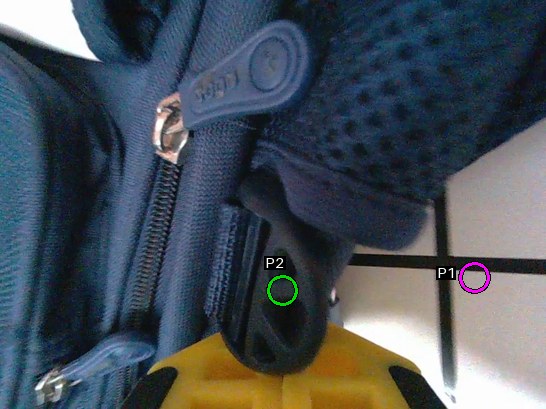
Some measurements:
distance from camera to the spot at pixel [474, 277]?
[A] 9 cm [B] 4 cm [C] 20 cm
[A]
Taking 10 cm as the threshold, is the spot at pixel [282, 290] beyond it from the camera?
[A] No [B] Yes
[A]
